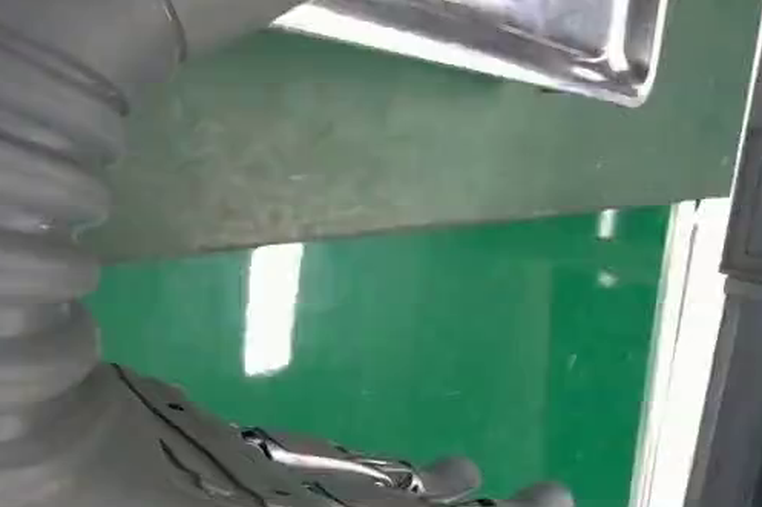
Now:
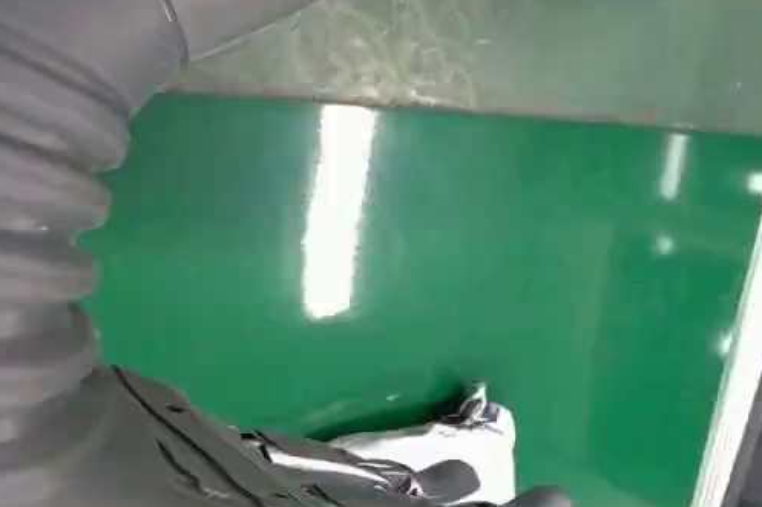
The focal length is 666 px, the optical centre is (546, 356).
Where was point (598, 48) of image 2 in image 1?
[442, 162]
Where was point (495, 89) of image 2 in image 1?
[331, 219]
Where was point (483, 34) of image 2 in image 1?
[309, 172]
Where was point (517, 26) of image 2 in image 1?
[347, 159]
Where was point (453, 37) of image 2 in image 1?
[275, 181]
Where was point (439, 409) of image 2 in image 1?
out of view
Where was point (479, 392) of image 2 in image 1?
hidden
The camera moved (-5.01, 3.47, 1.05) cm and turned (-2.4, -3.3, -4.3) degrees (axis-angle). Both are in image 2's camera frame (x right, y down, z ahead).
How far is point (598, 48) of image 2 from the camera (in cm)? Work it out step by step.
Same point in image 1: (442, 162)
Lens distortion: small
Without the rotation = (442, 162) rotated by (2.4, 3.3, 4.3) degrees = (496, 127)
Shift in x = 496 - 598 = -102 px
Pixels from centre = 496 - 546 = -50 px
Depth = (focal length * move right - pixels from centre * move ahead) / shift = (666 * (-5.01) - (-50) * 1.05) / (-102) = (-3336.66 - (-52.5)) / (-102) = -3284.16 / (-102) = 32.2 cm
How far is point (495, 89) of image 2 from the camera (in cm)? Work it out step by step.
Same point in image 1: (331, 219)
Lens distortion: small
Without the rotation = (331, 219) rotated by (2.4, 3.3, 4.3) degrees = (382, 178)
Shift in x = 382 - 495 = -113 px
Pixels from centre = 382 - 546 = -164 px
Depth = (focal length * move right - pixels from centre * move ahead) / shift = (666 * (-5.01) - (-164) * 1.05) / (-113) = (-3336.66 - (-172.2)) / (-113) = -3164.46 / (-113) = 28.0 cm
